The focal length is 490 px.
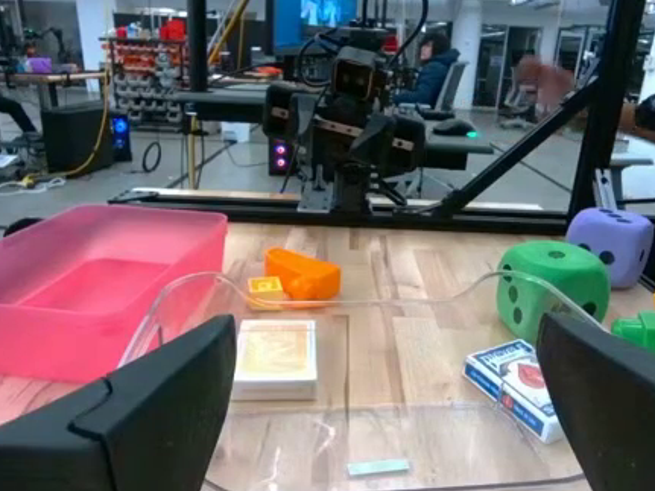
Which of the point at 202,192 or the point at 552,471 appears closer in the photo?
the point at 552,471

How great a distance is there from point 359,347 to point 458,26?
4559mm

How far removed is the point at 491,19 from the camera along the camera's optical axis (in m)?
4.29

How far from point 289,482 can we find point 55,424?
0.877 ft

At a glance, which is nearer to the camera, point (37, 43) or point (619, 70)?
point (619, 70)

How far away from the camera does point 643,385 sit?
0.07 metres

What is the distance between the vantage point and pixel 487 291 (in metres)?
0.57

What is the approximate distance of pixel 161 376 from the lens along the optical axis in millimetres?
76

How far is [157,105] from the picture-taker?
501.5 centimetres

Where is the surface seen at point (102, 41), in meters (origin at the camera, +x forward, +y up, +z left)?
(4.773, 1.945, 2.143)

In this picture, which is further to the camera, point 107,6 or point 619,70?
point 107,6

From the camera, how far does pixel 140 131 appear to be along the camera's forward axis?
529.6 cm

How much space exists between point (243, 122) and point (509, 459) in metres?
1.14

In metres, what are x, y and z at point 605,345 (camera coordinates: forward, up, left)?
(0.084, -0.018, -0.049)

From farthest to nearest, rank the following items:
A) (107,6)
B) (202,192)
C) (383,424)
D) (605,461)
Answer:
1. (107,6)
2. (202,192)
3. (383,424)
4. (605,461)

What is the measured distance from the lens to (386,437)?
33.7 centimetres

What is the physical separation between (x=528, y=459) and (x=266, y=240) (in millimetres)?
472

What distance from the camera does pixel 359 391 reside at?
1.263ft

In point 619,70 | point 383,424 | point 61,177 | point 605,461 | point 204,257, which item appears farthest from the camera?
point 61,177

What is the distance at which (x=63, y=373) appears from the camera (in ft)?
1.25

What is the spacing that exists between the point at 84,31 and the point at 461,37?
11.696 feet

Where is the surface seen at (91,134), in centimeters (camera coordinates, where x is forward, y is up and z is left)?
(456.5, 101.1, 214.3)
